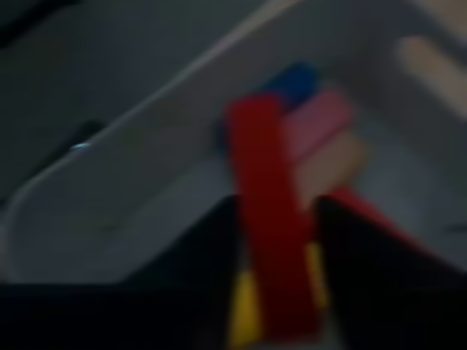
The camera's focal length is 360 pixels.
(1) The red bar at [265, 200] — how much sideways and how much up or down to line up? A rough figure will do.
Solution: 0.01 metres left, then 0.01 metres up
